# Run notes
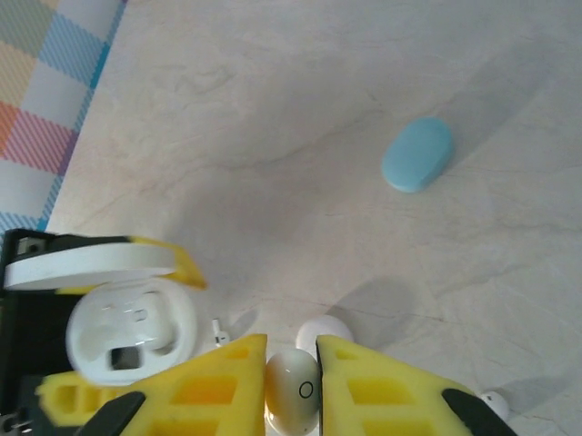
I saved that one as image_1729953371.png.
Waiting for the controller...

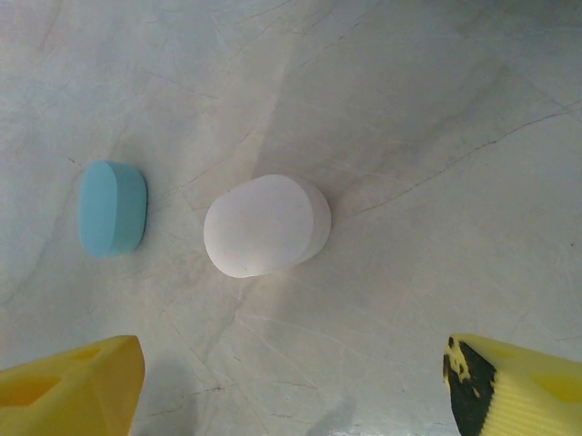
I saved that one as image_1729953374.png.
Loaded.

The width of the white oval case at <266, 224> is 1.6 inches.
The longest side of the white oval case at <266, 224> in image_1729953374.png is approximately 2.4 inches.
